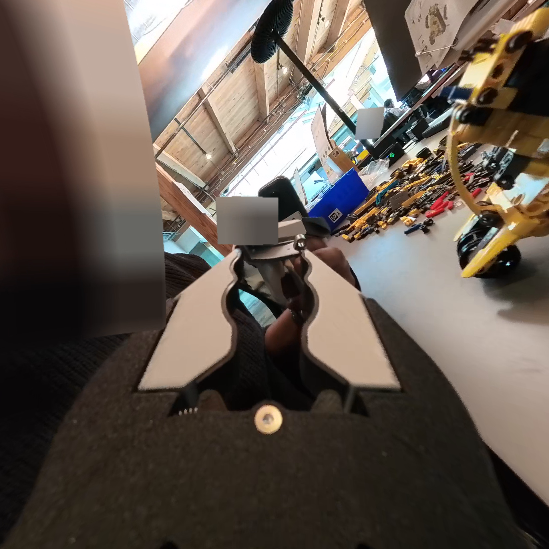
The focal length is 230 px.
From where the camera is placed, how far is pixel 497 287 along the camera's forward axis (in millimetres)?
152

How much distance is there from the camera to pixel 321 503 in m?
0.04

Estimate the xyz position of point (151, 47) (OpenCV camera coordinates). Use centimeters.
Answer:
(-112.9, -209.5, 212.2)

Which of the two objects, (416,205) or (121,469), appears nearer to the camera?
(121,469)

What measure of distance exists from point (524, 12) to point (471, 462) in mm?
2364

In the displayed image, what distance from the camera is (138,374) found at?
0.216 ft

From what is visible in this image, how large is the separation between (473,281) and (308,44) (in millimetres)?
6808

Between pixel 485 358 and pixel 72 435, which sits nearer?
pixel 72 435

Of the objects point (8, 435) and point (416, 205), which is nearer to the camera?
point (8, 435)

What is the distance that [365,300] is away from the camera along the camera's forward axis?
93mm

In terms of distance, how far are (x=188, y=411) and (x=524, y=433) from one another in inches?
5.18

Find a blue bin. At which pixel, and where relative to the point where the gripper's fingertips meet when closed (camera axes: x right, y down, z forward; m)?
(338, 199), offset (0.212, -0.234, 0.607)

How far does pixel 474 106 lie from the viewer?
0.365ft

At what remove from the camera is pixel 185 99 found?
2.27m

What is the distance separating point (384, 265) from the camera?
0.30 metres

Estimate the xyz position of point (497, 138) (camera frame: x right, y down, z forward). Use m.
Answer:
(0.119, -0.073, 0.123)

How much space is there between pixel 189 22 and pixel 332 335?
3258mm

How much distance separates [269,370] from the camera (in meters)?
0.28
